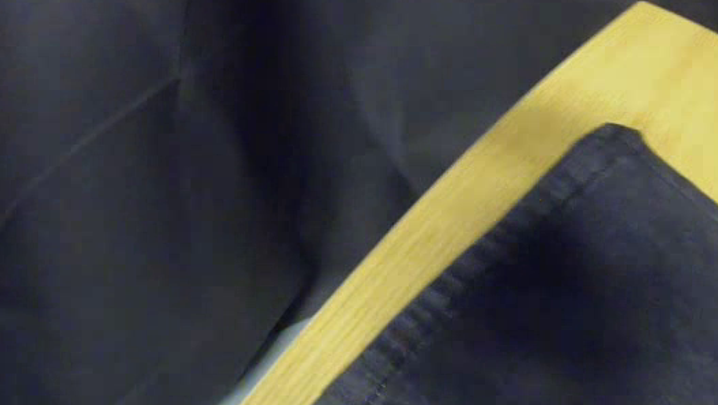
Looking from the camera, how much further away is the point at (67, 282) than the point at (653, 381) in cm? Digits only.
29.7

